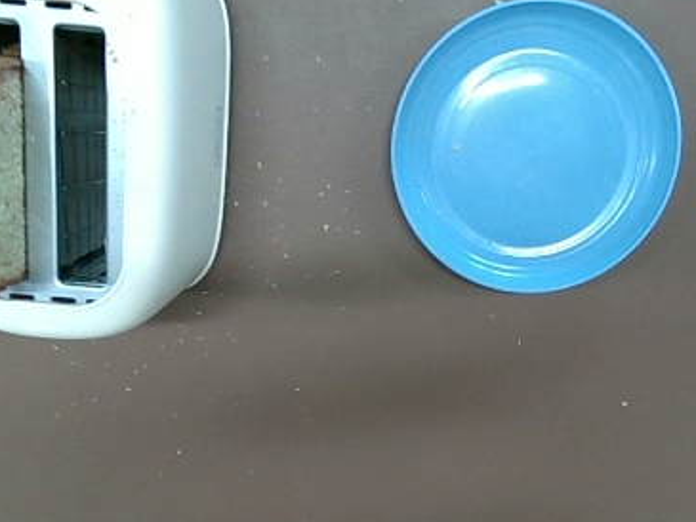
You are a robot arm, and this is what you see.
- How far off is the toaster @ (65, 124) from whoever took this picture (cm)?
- about 39.4 cm
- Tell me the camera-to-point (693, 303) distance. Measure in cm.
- about 55.1 cm
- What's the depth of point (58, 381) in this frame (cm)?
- about 57.1 cm
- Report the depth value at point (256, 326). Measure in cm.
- about 56.0 cm
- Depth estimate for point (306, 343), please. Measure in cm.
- about 56.2 cm
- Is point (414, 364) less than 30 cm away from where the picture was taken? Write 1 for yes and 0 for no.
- 0
